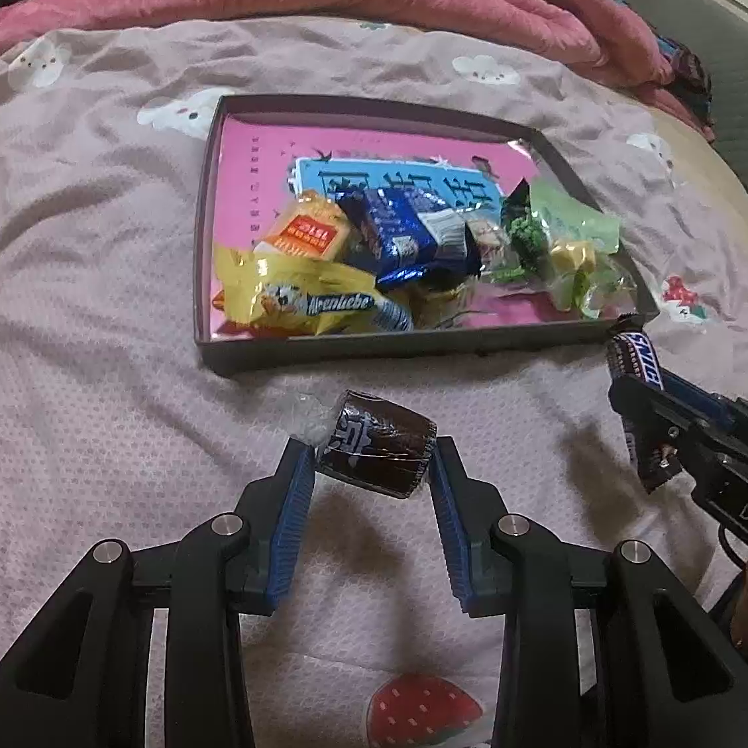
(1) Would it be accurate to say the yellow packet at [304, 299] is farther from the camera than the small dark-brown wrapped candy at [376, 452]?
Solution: yes
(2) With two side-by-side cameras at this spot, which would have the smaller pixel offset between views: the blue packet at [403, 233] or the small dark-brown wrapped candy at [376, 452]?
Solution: the blue packet
